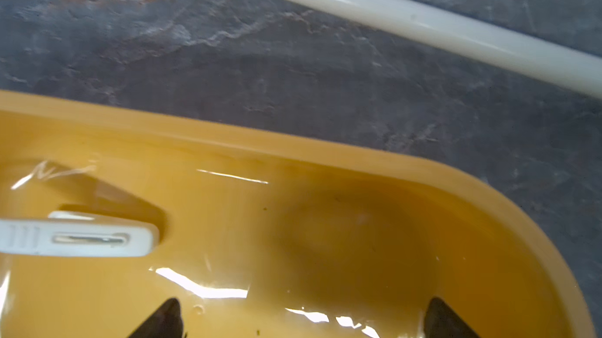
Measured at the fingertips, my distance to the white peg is 12.6 centimetres.
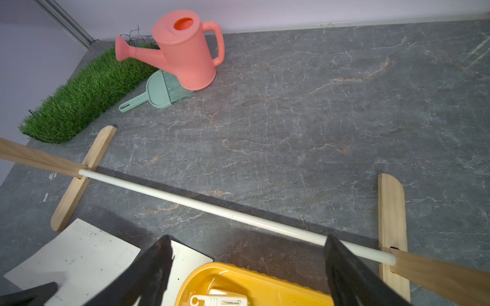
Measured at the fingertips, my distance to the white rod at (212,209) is 20.6 centimetres.
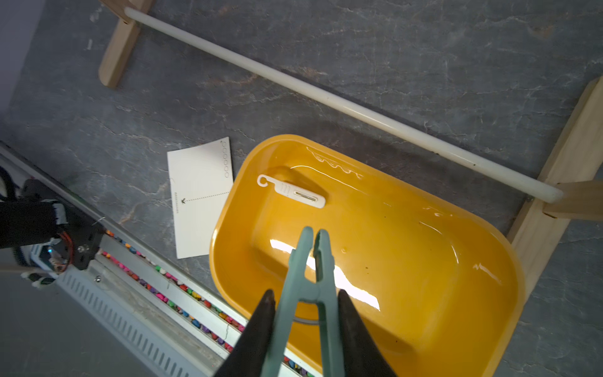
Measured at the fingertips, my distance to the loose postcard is 24.3 centimetres.
